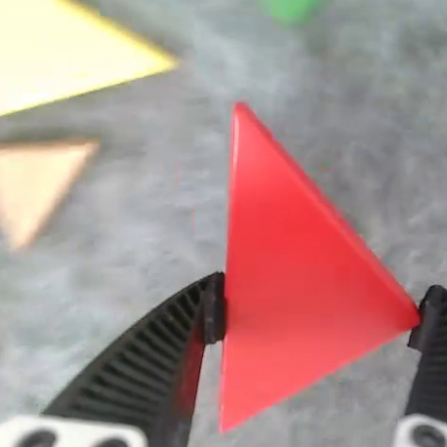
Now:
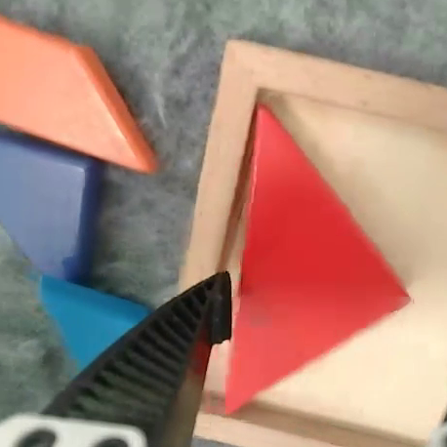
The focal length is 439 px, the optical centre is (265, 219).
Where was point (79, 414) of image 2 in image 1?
on the gripper
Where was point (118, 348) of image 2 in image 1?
on the gripper
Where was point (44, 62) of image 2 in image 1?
out of view
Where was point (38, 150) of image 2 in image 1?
out of view
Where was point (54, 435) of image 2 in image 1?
on the gripper
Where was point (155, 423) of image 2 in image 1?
on the gripper
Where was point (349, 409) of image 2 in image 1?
out of view
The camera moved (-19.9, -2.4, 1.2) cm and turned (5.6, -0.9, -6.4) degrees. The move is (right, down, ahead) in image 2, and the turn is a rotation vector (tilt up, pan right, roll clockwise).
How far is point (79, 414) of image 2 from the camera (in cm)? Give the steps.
Match in image 1: it moves with the camera, so can't triangulate
Estimated depth ≈ 7.8 cm
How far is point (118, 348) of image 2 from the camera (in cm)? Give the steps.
Match in image 1: it moves with the camera, so can't triangulate
Estimated depth ≈ 9.5 cm
